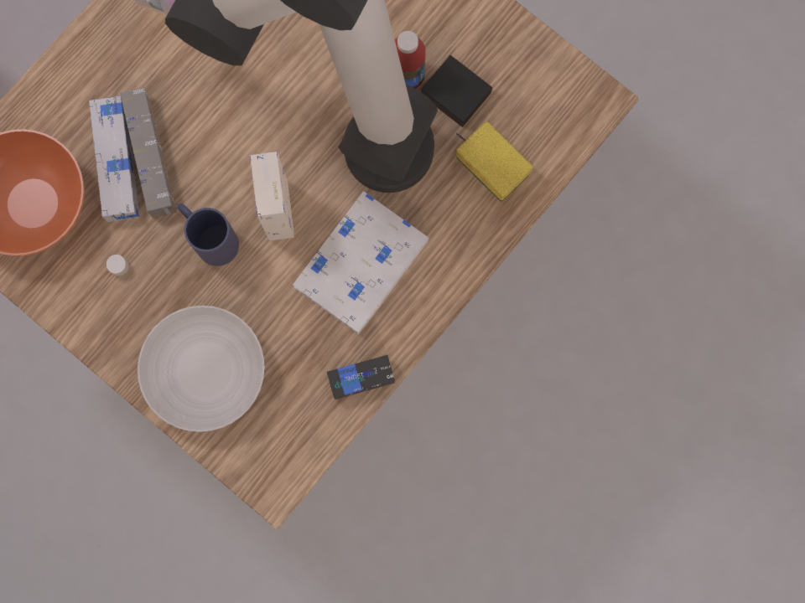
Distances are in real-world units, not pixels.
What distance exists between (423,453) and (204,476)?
45.6 centimetres

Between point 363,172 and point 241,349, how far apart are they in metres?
0.324

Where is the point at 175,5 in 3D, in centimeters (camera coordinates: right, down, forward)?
(-26.7, -34.8, 151.7)

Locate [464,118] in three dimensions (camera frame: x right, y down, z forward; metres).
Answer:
(0.096, -0.280, 1.975)

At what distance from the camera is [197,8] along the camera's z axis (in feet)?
4.904

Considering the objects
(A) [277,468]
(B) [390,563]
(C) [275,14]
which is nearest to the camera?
(C) [275,14]

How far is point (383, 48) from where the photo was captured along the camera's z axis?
153.2 cm

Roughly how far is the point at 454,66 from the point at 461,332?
85.2 centimetres

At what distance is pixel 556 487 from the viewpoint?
2672mm

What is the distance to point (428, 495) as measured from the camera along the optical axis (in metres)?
2.670

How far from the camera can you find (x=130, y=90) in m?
1.964

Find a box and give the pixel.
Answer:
[272, 196]

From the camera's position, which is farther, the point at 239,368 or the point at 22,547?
the point at 22,547

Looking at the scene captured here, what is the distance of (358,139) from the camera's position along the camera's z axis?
6.025 feet

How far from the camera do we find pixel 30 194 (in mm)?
1982

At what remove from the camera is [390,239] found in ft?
6.399

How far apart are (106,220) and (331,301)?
36.7cm

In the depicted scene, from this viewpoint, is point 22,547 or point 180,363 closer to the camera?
point 180,363
